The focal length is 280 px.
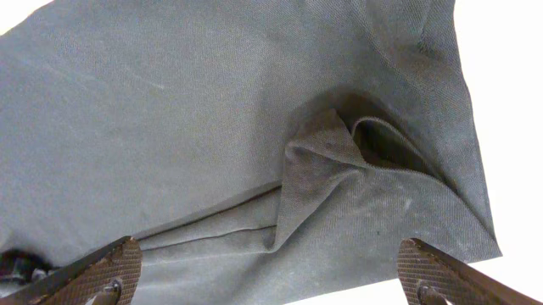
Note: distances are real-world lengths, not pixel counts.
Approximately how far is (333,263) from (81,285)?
0.662ft

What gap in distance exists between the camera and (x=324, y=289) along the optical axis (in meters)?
0.245

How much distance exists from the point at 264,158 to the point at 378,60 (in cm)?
9.9

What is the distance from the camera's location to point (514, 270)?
0.645 ft

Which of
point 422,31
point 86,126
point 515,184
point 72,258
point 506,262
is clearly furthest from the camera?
point 72,258

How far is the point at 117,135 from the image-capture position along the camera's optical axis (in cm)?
22.4

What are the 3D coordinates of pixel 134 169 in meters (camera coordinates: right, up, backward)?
(-0.115, -0.015, -0.235)

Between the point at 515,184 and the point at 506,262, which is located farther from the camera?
the point at 506,262

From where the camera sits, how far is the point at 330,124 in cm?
18.1

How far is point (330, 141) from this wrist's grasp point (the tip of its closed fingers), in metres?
0.107

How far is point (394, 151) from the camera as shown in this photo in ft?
0.593

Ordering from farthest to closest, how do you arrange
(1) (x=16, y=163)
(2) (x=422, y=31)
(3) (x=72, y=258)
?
(3) (x=72, y=258)
(1) (x=16, y=163)
(2) (x=422, y=31)

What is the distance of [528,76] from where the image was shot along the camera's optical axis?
148 millimetres

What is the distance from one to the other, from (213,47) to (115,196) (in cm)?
17.1

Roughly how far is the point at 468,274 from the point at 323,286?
201 mm

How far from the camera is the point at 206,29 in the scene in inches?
6.85

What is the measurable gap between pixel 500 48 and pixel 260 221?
7.55 inches

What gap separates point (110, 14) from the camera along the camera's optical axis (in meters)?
0.183

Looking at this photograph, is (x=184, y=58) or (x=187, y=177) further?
(x=187, y=177)

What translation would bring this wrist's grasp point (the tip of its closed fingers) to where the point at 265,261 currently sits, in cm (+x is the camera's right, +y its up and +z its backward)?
(-0.2, -6.4, -15.2)

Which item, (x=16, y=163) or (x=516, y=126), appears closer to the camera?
(x=516, y=126)

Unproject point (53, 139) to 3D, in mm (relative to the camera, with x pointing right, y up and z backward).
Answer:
(-191, 11, -241)

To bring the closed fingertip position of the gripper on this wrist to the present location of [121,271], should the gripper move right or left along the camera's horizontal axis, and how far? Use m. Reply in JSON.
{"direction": "left", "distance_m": 0.045}

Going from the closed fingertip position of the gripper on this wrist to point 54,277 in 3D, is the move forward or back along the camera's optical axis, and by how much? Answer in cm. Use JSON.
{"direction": "back", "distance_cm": 3.1}

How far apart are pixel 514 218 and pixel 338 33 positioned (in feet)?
0.552

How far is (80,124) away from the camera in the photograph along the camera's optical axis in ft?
0.747

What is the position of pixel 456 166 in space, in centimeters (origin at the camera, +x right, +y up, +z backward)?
(12.1, -1.0, -17.6)
